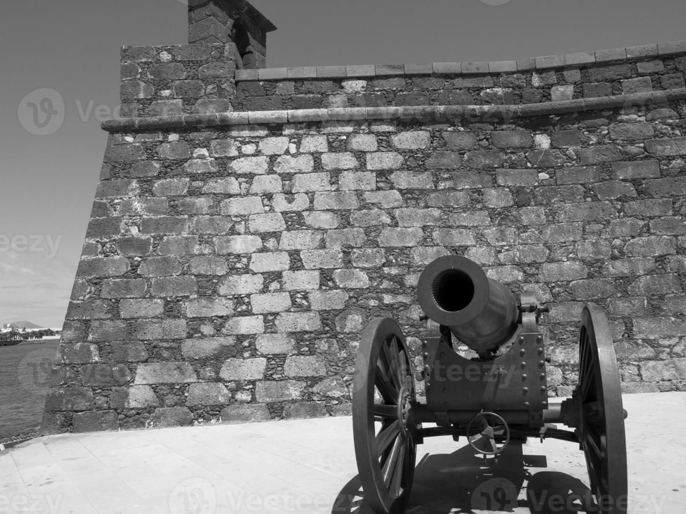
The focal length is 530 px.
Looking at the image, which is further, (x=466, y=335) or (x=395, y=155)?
(x=395, y=155)

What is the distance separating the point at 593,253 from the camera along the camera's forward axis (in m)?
5.88

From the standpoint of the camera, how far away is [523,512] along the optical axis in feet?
9.12

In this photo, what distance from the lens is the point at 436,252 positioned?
5878 millimetres

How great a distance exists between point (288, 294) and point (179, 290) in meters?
1.19

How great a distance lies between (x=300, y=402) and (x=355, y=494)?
2.47 metres

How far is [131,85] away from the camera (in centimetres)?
620

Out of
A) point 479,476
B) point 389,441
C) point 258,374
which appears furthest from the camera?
point 258,374

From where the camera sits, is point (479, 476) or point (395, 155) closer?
point (479, 476)

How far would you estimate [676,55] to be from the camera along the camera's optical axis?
6.15 m

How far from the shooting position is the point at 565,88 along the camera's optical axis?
624 cm

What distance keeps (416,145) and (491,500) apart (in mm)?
4117

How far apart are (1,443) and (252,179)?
3.85 metres

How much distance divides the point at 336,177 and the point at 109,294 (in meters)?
2.82

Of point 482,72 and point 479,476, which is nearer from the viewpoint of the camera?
point 479,476

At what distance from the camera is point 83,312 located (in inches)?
225

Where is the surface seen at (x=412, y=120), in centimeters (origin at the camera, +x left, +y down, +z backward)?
(-81, -158, -615)

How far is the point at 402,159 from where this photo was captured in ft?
19.9

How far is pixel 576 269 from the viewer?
5.86m

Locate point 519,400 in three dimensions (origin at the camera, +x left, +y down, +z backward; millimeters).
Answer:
(-937, 763, -2813)

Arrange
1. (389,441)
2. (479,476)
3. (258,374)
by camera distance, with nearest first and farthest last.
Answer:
(389,441), (479,476), (258,374)

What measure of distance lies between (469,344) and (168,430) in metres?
3.63

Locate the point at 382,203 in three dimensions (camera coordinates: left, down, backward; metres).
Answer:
(-0.44, -0.61, -5.97)
